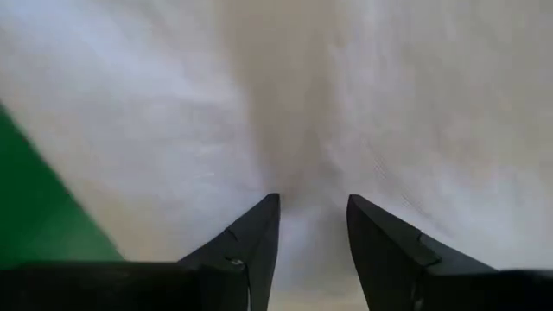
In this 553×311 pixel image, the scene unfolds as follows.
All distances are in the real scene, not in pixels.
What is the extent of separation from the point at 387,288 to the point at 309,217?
68 millimetres

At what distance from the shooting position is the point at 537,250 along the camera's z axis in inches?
5.83

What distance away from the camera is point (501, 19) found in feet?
0.369

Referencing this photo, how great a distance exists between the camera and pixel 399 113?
0.412 ft

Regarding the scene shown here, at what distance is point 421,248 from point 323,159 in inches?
2.80

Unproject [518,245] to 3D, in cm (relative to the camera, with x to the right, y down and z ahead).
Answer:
(12.8, 4.7, 14.8)

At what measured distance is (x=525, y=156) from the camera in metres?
0.132

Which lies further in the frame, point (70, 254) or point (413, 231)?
point (70, 254)

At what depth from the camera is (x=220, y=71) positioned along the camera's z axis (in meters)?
0.118

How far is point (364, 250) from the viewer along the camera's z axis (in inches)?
3.32

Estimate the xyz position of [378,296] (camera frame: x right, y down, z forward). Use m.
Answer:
(0.027, 0.038, 0.076)

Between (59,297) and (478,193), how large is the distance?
0.164 metres

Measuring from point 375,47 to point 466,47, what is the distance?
0.126 ft

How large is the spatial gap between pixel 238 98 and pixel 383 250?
8.4 cm

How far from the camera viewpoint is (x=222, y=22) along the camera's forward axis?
11.2 cm

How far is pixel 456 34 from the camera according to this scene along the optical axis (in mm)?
114

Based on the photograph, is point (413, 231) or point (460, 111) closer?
point (413, 231)

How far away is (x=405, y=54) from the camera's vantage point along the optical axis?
11.7cm

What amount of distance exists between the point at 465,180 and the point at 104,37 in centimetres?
17.4

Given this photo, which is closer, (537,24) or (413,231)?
(413,231)

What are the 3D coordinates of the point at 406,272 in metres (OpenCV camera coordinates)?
(0.028, 0.025, 0.060)
